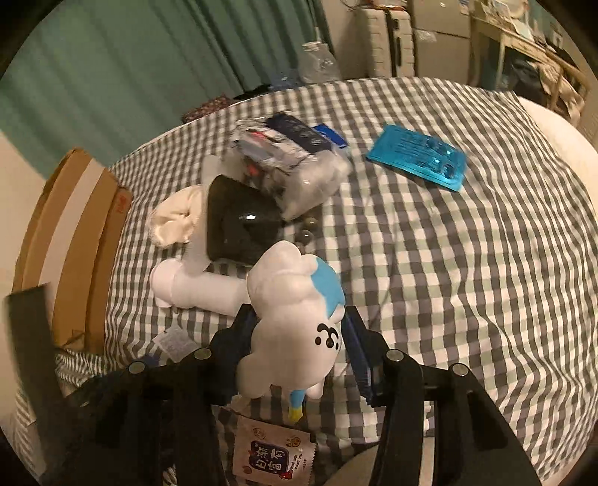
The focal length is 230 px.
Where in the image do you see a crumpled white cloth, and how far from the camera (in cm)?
[172, 221], 20.6 cm

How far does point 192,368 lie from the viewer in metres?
0.066

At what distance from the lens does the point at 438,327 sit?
12.7cm

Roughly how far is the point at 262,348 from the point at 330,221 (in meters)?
0.121

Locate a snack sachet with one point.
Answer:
[272,452]

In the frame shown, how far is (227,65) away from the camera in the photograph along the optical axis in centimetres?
127.8

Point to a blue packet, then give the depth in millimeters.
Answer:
[418, 157], 180 millimeters

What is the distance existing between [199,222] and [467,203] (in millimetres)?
232

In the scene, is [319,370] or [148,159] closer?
[319,370]

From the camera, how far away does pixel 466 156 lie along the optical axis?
0.172m

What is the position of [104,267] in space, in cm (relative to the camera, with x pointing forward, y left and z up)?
(23.3, 26.9, -2.2)

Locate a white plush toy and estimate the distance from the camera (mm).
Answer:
[295, 299], 96 mm

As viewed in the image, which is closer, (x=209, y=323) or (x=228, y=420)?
(x=228, y=420)

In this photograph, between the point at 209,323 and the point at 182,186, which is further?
the point at 182,186

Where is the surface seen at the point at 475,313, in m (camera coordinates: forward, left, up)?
(0.122, -0.123, -0.044)

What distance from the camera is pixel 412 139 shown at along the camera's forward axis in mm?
192

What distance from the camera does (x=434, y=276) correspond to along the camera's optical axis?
139mm

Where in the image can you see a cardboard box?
[75, 243]

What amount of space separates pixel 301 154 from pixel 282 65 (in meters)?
1.819

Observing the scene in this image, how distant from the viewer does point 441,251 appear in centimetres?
14.5

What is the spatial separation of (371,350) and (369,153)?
0.181 m

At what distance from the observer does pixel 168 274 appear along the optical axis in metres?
0.170
